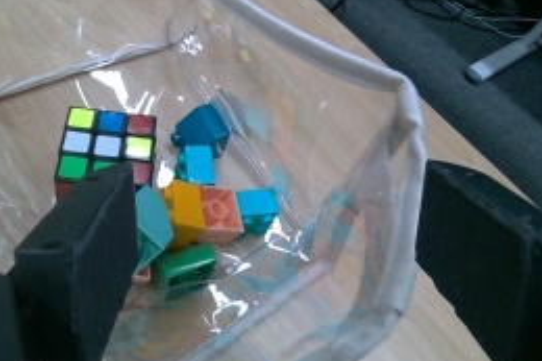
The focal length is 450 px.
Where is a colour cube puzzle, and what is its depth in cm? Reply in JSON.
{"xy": [109, 138], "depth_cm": 28.1}
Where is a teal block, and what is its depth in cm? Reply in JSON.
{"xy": [153, 211], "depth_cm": 25.4}
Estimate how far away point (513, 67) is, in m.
1.715
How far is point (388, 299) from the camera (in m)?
0.128
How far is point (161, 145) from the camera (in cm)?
35.5
